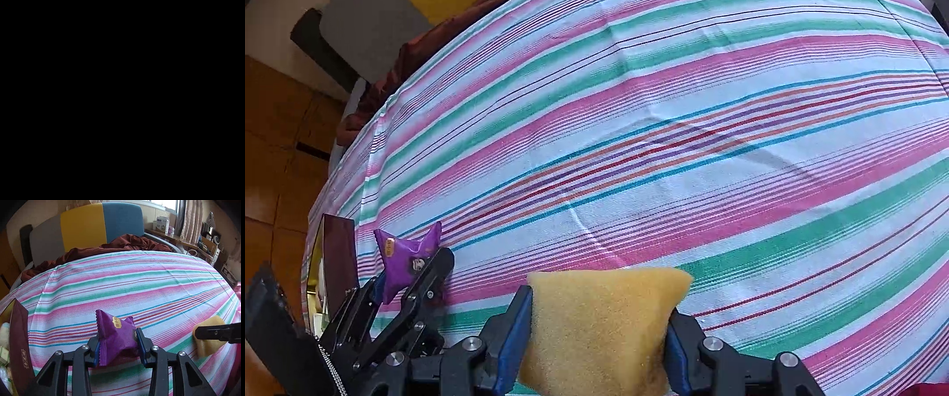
Prompt: Tell me the distance from the viewpoint to the purple snack packet @ (119, 331). Use m.
Response: 0.090

Prompt: the depth at the striped sheet @ (135, 284)? Use m.
Response: 0.188

Prompt: Estimate the distance from the camera to the rumpled brown blanket @ (120, 244). Use m.
Response: 0.391

Prompt: How far off is the point at (161, 339) from whoever took this picture? Use m.
Response: 0.118

Prompt: what is distance between the rumpled brown blanket @ (120, 244) and the point at (161, 339)
Use m.
Response: 0.453

Prompt: Which is closer to the camera if you compare the point at (116, 258) and the point at (107, 305)?
Response: point at (107, 305)

Prompt: Which is further off, the point at (120, 368) or the point at (106, 280)?
Response: point at (106, 280)

Prompt: what is distance of the point at (129, 379) to the camera
Use m.
Response: 0.085

